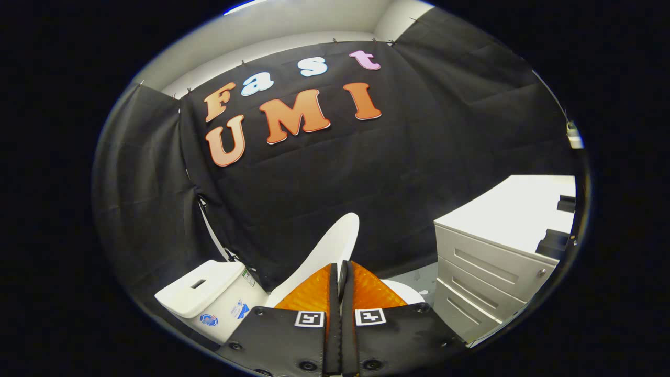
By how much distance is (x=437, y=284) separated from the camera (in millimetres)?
518

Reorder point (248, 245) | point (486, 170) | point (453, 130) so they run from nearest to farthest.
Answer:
point (486, 170) < point (453, 130) < point (248, 245)

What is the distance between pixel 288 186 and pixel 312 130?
1.350 ft

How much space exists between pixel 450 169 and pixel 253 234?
1.490 metres

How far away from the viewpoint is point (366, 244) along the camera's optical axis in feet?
3.680

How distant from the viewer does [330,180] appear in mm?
1007

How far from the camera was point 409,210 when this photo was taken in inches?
42.35

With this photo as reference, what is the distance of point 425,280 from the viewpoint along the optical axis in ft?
3.381

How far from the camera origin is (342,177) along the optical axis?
1.008 meters

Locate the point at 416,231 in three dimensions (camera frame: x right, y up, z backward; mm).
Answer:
(546, -292, -1114)

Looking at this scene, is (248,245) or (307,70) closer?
(307,70)

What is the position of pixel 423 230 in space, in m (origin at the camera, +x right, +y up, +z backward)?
(0.603, -0.292, -1.115)

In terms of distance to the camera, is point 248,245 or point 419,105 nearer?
point 419,105

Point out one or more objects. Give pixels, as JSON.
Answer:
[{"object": "white drawer cabinet", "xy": [487, 266]}, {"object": "white toilet tank", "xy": [201, 290]}, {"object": "white toilet lid", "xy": [330, 246]}]

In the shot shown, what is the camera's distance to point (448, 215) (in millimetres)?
455

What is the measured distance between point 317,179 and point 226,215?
30.89 inches

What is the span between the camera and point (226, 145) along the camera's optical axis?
0.920 meters

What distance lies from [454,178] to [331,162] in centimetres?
87.0
